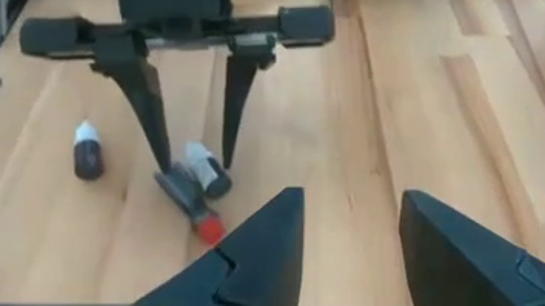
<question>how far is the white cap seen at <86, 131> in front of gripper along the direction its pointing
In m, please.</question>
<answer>0.241</answer>
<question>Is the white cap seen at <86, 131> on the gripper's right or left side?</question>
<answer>left</answer>
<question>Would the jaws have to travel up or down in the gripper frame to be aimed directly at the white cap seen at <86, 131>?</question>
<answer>down</answer>
